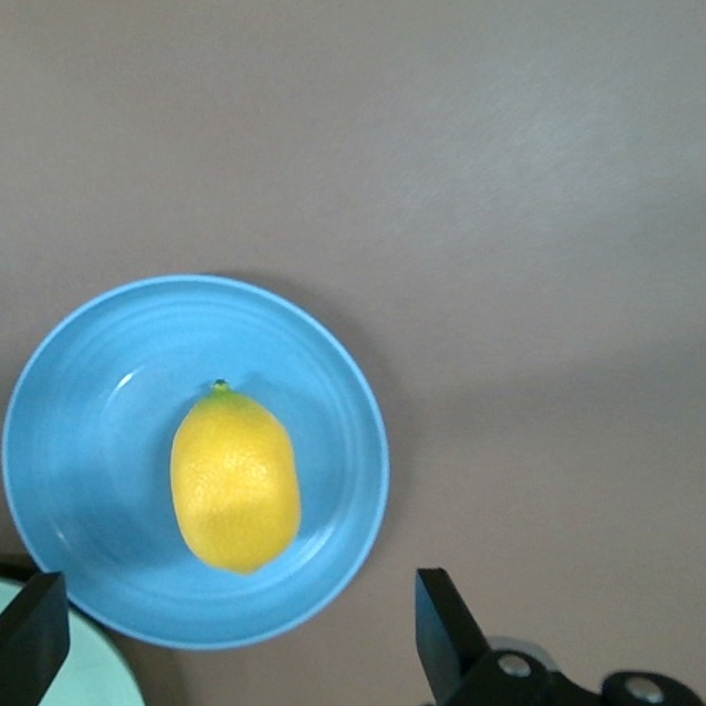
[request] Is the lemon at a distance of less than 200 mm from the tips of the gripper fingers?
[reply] Yes
